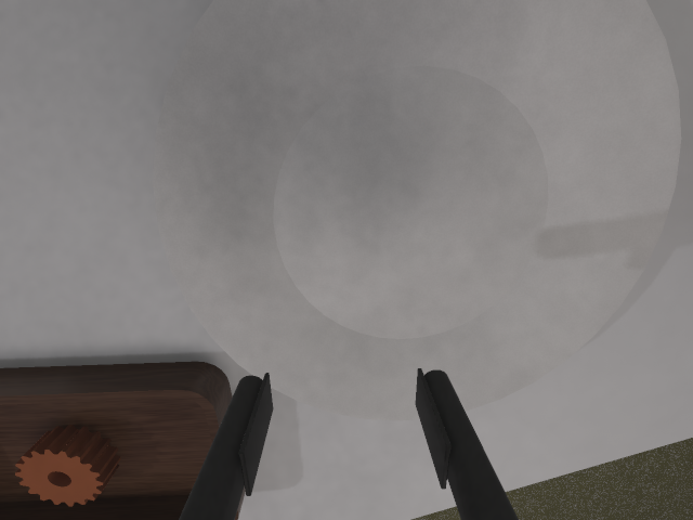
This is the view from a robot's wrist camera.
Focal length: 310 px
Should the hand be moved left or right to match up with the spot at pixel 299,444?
Left

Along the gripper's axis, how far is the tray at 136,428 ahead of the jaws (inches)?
Approx. 3.3 in

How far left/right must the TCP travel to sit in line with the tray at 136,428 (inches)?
Left: 5.8 in

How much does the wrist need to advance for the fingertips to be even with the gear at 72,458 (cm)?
Approx. 6.4 cm

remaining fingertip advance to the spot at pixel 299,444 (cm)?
Approx. 8.7 cm

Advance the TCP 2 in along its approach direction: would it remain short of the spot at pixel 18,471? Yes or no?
Yes

